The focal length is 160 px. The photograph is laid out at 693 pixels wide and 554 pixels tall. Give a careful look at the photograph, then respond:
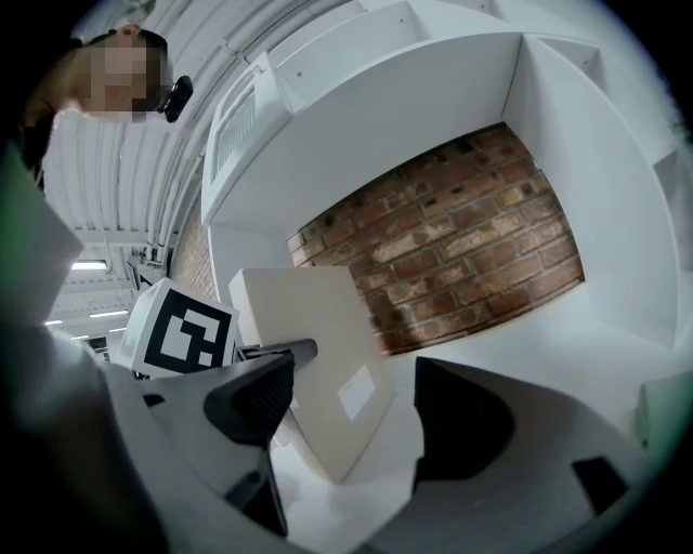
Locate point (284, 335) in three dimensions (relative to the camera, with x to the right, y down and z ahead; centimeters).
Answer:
(-7.9, 6.8, 17.9)

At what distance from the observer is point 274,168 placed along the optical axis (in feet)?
0.790

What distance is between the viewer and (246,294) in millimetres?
162

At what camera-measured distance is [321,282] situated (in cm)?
27.1

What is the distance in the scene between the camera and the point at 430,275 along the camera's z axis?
38.5 centimetres

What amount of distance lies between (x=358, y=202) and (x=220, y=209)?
358mm

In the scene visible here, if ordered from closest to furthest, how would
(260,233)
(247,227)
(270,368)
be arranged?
(270,368) → (247,227) → (260,233)

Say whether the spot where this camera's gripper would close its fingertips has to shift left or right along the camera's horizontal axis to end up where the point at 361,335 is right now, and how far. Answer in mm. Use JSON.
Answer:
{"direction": "right", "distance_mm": 27}

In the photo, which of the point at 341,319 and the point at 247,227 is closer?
the point at 341,319

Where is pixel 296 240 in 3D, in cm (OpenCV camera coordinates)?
(-20.1, -13.9, 57.4)

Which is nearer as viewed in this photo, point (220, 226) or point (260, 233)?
point (220, 226)

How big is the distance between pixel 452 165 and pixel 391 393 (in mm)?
579

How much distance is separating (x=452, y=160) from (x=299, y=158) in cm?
38.3

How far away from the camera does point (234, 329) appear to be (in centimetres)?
10.6

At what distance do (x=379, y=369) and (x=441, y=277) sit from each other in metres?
0.260

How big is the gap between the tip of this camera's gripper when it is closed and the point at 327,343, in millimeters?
132

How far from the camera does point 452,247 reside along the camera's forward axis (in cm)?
35.8

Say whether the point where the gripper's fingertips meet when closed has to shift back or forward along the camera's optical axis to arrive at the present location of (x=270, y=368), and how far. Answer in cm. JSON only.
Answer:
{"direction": "back", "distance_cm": 4.1}

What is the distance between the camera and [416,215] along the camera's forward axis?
15.40 inches

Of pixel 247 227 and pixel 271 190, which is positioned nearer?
pixel 271 190

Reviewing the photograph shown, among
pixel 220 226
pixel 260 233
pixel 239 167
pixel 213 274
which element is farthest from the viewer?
pixel 260 233

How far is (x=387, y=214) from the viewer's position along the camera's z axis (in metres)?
0.425

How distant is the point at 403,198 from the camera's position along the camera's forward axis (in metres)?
0.402

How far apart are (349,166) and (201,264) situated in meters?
1.459

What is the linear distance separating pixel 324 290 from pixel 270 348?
143 millimetres

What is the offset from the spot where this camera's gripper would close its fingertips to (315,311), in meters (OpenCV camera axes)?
(-0.045, -0.005, 0.129)

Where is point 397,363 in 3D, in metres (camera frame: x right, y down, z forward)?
(0.113, 0.203, 0.358)
